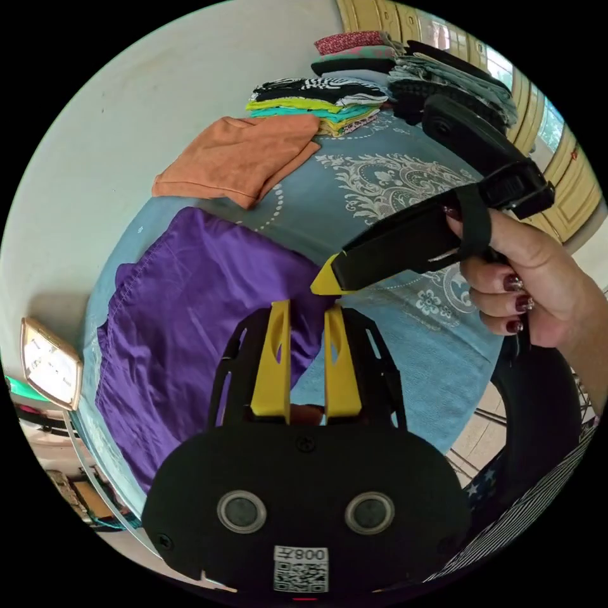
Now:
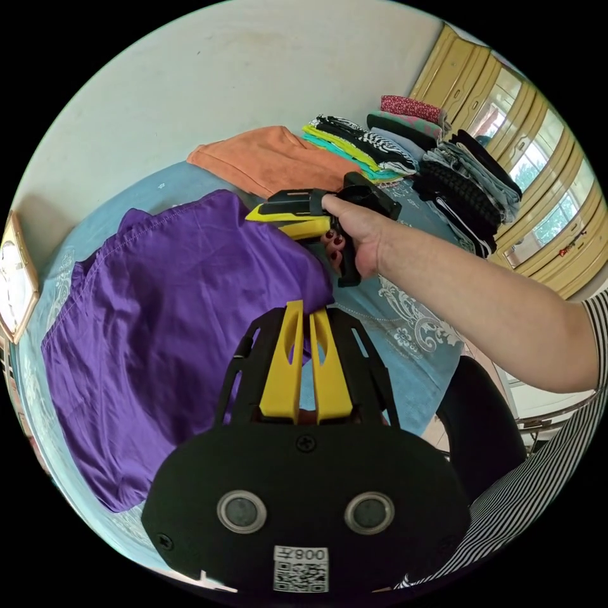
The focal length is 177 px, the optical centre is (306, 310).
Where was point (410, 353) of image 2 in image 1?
[441, 321]
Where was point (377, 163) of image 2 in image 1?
[334, 102]
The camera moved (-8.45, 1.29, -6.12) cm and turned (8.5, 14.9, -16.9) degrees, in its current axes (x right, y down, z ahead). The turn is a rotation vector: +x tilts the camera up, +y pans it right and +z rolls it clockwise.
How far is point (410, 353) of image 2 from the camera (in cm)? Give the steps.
Match in image 1: (441, 321)
Lens distortion: too large to triangulate
Depth ≈ 30.2 cm
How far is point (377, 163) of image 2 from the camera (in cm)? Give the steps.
Match in image 1: (334, 102)
Lens distortion: too large to triangulate
Depth ≈ 42.7 cm
